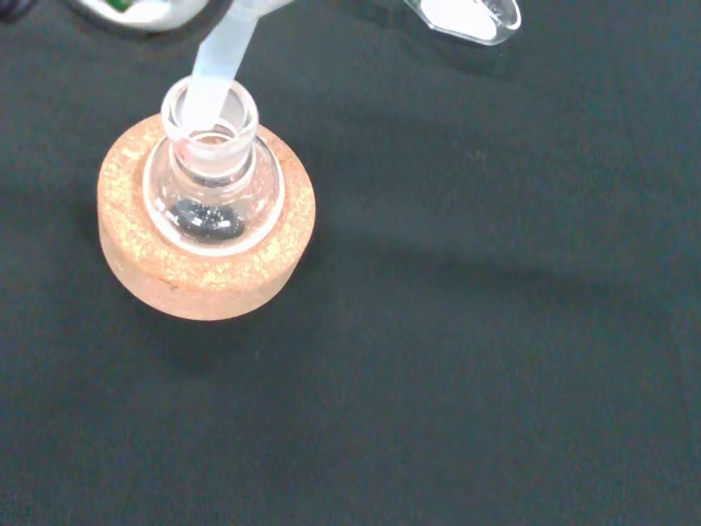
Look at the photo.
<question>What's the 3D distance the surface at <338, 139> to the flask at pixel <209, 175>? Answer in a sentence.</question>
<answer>The distance from the surface at <338, 139> to the flask at pixel <209, 175> is 10.2 centimeters.</answer>
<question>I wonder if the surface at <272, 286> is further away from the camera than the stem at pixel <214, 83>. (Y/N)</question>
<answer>Y</answer>
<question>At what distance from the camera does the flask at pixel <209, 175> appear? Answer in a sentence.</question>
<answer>From the viewpoint of this photo, the flask at pixel <209, 175> is 22.5 centimeters away.</answer>
